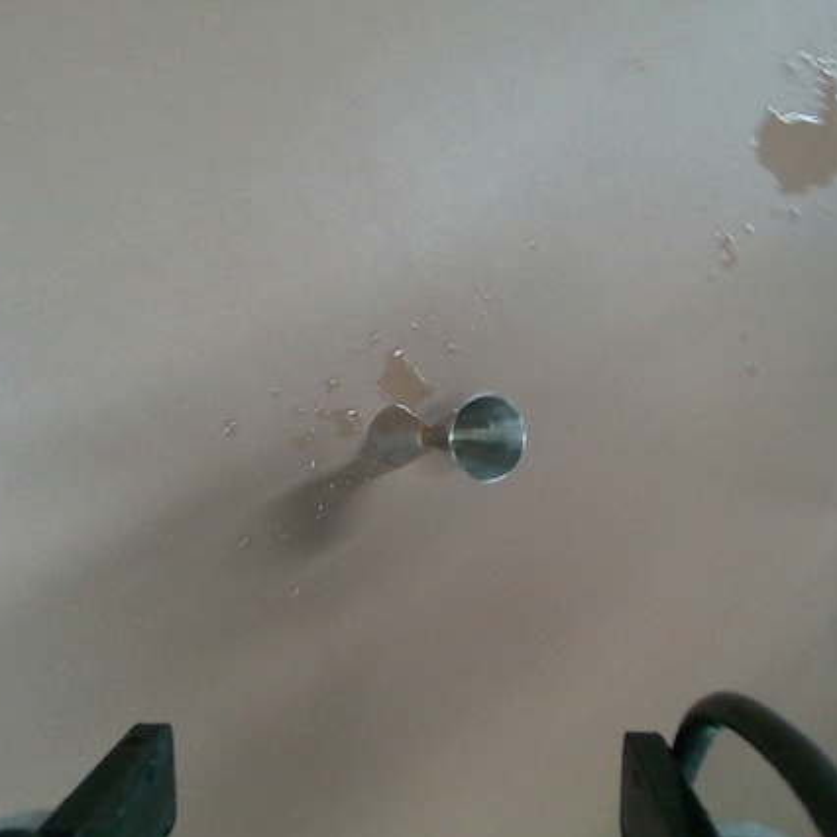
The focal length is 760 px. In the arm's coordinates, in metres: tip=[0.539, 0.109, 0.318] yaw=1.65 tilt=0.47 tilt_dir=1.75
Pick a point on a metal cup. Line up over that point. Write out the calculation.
Metal cup: at (488, 439)
Where the gripper would land: (183, 567)
Gap right in the picture ~ 0.152 m
Gap up in the picture ~ 0.073 m
Picture right, in the arm's axes = (cos(yaw), sin(yaw)) = (cos(1.65), sin(1.65)) = (-0.079, 0.997)
Picture up, in the arm's axes = (-sin(yaw), cos(yaw)) = (-0.997, -0.079)
Move = gap right * picture right + gap up * picture up = 0.152 * (-0.079, 0.997) + 0.073 * (-0.997, -0.079) = (-0.085, 0.146) m
Goal = tip + move = (0.539, 0.109) + (-0.085, 0.146) = (0.454, 0.255) m
Distance to move = sqrt((-0.085)**2 + 0.146**2) = 0.169 m
Lined up already (within 0.02 m)? 0.169 >= 0.02, so no
